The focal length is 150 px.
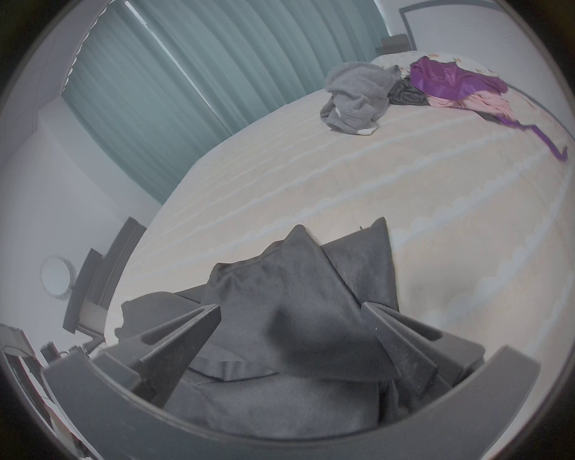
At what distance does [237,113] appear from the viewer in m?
1.155

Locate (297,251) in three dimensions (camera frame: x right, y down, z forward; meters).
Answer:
(0.011, 0.023, 0.164)

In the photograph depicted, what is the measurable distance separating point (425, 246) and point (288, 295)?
0.432ft

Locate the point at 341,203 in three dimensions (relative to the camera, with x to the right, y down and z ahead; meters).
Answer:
(0.064, -0.030, 0.176)

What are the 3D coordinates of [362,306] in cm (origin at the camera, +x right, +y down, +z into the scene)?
(4.9, 5.0, 8.8)

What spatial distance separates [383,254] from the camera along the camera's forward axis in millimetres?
107

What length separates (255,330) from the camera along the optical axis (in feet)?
0.425

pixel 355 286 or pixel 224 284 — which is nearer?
pixel 355 286

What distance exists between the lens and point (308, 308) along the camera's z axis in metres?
0.124

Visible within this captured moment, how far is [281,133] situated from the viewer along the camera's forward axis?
1.473 feet

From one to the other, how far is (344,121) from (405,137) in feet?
0.378

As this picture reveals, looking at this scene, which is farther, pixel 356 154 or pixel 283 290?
pixel 356 154

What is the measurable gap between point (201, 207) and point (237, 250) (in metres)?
0.256

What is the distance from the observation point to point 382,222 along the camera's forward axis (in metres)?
0.124

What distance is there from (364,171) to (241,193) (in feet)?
0.762

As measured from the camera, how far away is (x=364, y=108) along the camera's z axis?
211 mm

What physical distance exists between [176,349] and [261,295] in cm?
10.7

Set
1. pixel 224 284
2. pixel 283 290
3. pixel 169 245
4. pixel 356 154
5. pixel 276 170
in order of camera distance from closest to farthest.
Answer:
pixel 283 290, pixel 224 284, pixel 356 154, pixel 276 170, pixel 169 245

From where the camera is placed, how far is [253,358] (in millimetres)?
113

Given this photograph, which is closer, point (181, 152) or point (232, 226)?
point (232, 226)

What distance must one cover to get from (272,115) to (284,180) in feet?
2.575

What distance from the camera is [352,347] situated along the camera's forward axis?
0.284 ft

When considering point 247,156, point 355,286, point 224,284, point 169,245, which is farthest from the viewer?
point 247,156
